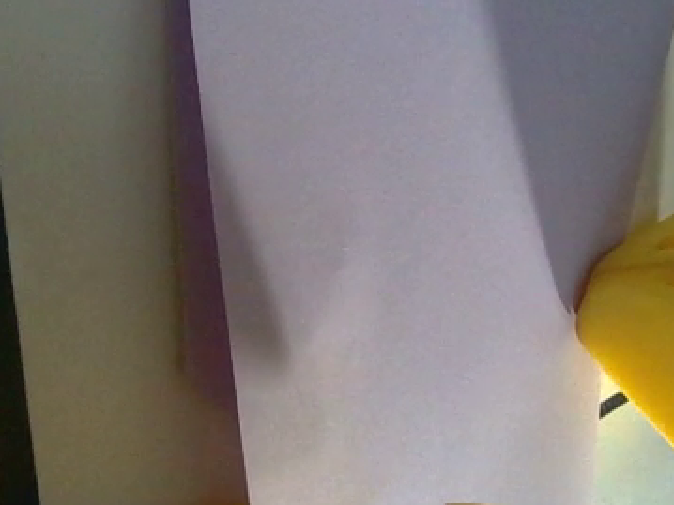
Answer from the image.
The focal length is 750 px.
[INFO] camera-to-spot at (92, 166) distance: 70 millimetres.
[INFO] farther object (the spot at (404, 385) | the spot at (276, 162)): The spot at (404, 385).
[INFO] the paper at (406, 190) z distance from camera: 100 millimetres.
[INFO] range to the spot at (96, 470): 78 millimetres.
